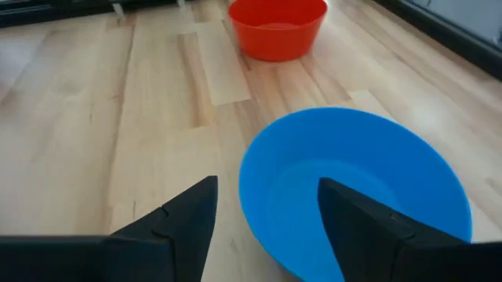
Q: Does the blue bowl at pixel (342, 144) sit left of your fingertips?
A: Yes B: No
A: B
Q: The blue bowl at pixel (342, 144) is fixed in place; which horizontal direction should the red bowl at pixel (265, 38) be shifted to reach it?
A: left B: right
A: B
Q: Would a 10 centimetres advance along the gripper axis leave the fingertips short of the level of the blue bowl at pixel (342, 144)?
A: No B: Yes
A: A
